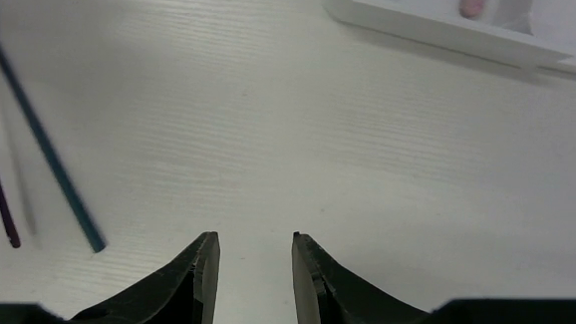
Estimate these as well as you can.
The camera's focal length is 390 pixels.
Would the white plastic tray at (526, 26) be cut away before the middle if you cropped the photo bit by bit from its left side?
No.
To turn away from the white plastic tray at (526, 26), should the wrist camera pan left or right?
Left.
